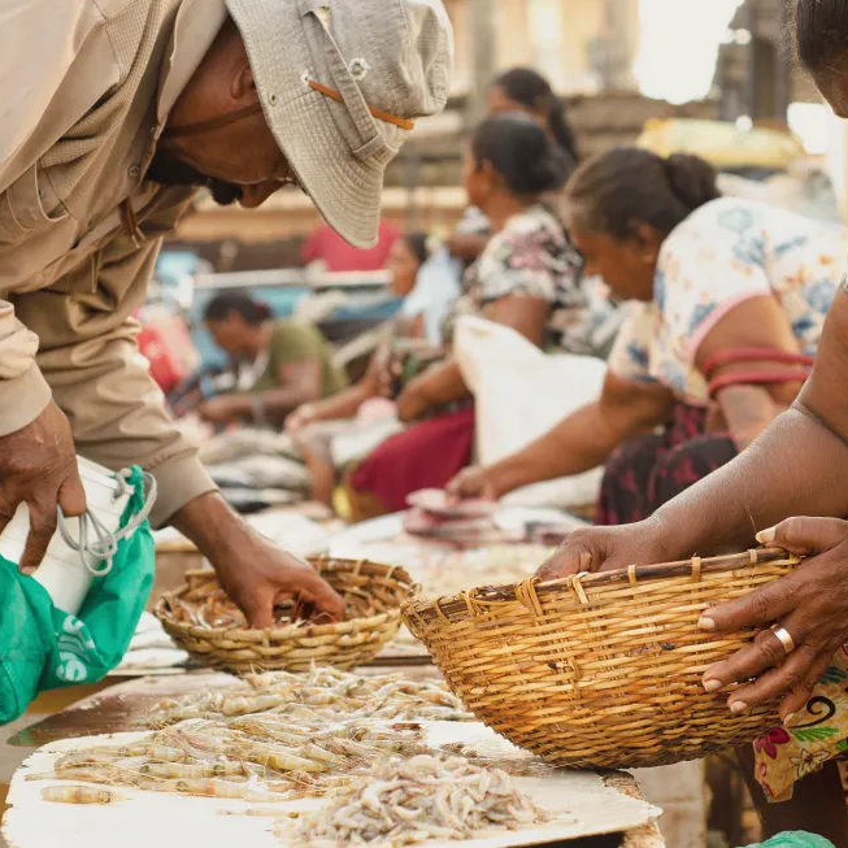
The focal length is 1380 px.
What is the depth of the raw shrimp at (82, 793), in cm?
181.6
